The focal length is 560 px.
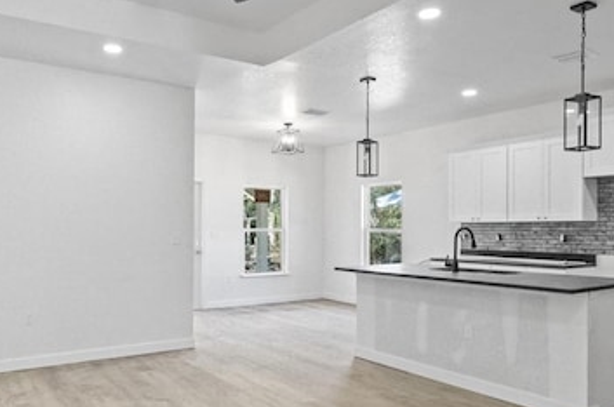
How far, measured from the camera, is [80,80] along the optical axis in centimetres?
522

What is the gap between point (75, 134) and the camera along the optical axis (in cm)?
516

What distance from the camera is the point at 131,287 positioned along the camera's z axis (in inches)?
212

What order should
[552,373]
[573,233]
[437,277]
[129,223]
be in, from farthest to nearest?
[573,233] > [129,223] > [437,277] > [552,373]

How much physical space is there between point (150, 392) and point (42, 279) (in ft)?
5.37

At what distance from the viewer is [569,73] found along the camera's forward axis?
5.70m

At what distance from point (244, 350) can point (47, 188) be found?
97.1 inches

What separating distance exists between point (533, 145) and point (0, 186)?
5588 millimetres

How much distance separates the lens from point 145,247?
18.1 feet

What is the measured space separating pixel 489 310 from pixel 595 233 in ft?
9.27

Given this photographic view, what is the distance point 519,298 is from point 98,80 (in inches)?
163

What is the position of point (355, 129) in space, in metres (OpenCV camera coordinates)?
(0.71, -1.07, 8.59)

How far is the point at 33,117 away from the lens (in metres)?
4.94

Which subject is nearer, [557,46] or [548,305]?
[548,305]

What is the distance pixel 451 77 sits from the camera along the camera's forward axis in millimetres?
5801

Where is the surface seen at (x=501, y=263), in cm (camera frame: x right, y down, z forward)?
(236, 75, 695)

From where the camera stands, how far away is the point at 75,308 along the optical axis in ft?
16.5

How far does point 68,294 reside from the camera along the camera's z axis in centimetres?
500

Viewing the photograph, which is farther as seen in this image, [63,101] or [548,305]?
[63,101]

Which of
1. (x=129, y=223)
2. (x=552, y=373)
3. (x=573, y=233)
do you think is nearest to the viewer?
(x=552, y=373)

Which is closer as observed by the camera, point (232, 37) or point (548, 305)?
point (548, 305)

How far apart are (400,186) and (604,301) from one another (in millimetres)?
5291

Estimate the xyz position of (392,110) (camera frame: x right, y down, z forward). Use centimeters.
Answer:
(105, -114, 726)
